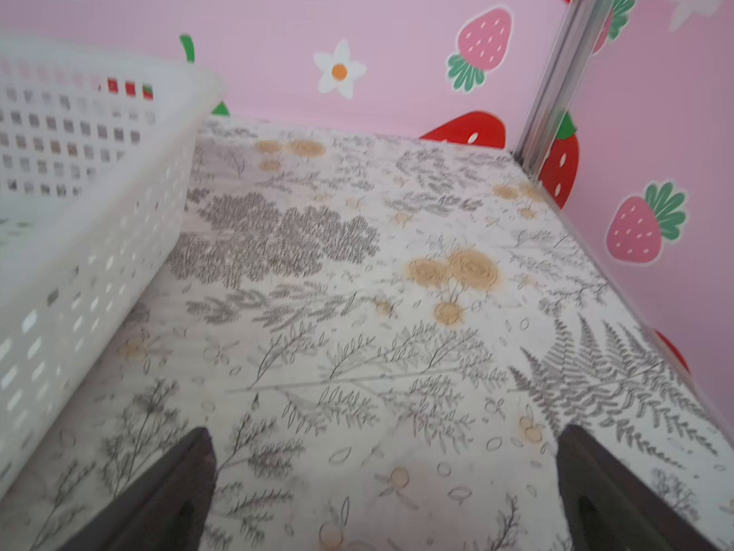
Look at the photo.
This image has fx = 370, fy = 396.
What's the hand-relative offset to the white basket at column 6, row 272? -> Left: 11.1 cm, up: 2.9 cm, forward: 3.4 cm.
